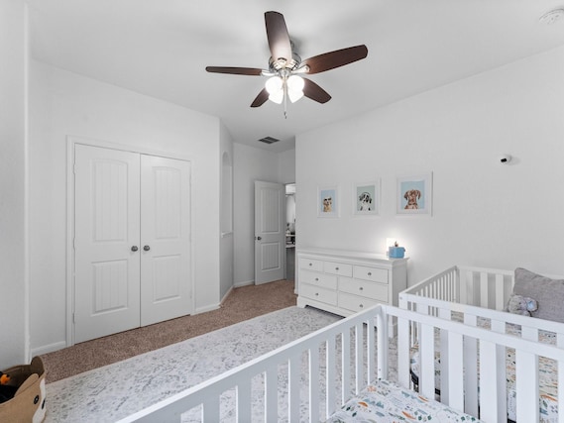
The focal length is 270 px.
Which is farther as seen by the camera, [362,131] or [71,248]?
[362,131]

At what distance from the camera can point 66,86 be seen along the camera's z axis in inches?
94.0

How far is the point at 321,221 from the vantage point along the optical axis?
3.94m

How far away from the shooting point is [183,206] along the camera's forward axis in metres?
3.22

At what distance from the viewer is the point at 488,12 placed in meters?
1.82

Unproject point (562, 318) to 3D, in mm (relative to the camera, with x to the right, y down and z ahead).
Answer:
(1800, 690, 1831)

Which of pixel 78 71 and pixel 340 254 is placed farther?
pixel 340 254

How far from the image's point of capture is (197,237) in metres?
3.35

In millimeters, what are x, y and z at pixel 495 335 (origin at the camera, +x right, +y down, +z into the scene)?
(827, 483, 1096)

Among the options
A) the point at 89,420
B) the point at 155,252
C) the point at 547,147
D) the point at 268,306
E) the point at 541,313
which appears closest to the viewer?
the point at 89,420

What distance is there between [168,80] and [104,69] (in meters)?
0.54

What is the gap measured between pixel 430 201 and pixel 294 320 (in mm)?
1955

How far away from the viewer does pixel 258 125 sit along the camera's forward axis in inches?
151

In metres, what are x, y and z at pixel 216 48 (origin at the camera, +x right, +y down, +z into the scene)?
(-0.52, -1.28, 2.10)

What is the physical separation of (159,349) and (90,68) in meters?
2.60

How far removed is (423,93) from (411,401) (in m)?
2.87

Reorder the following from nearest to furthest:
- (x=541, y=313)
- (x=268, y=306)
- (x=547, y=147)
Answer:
(x=541, y=313), (x=547, y=147), (x=268, y=306)

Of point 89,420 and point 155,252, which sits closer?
point 89,420

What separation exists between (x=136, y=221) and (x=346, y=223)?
255 centimetres

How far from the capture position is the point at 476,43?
213cm

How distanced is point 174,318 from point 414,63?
3552 mm

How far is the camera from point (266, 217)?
4.93m

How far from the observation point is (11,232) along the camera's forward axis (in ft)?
4.83
